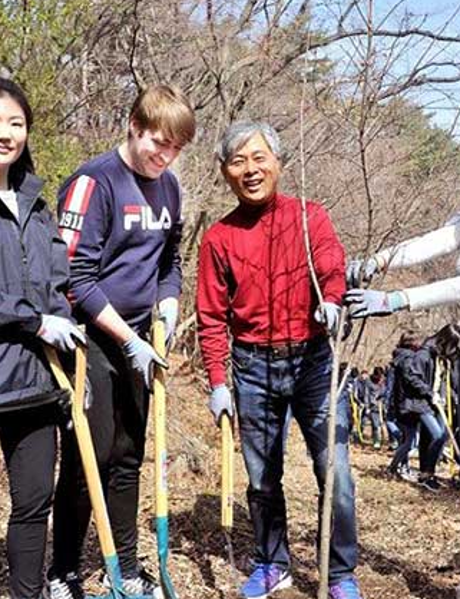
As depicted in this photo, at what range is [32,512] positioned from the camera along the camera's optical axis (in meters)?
2.63

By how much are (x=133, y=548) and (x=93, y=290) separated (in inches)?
41.2

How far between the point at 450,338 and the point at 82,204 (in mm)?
6560

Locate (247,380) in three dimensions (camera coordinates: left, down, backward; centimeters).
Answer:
(-7, 33, -324)

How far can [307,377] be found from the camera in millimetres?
3175

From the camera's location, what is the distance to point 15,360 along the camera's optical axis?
2486 millimetres

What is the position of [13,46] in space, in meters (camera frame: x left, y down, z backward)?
(1.70, -2.00, -6.33)

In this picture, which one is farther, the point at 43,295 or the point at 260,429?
the point at 260,429

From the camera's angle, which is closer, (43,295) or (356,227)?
(43,295)

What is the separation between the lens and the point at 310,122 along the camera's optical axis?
8788 millimetres

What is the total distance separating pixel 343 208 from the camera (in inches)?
410

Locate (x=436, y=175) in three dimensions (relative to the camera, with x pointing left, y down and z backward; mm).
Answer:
(-1761, -1058, -6734)

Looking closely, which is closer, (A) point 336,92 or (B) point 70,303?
(B) point 70,303

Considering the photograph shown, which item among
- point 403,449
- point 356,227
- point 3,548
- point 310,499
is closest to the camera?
point 3,548

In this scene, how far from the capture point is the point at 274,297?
3163 mm

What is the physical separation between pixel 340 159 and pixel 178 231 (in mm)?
6663

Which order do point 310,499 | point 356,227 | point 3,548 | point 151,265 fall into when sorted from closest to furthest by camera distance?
point 151,265, point 3,548, point 310,499, point 356,227

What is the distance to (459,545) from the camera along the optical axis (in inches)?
171

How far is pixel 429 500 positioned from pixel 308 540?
205cm

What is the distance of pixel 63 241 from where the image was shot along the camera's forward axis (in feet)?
8.97

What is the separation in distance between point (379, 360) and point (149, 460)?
66.3ft

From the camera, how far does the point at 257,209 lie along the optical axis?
321 centimetres

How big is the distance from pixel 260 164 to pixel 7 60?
13.2 ft
